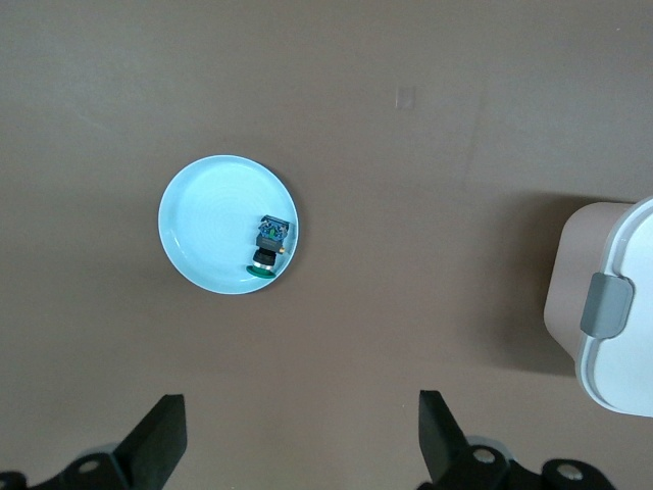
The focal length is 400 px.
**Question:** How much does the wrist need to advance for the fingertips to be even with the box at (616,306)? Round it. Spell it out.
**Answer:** twenty-two centimetres

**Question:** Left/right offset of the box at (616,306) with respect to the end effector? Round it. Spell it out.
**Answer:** twenty-nine centimetres to the right

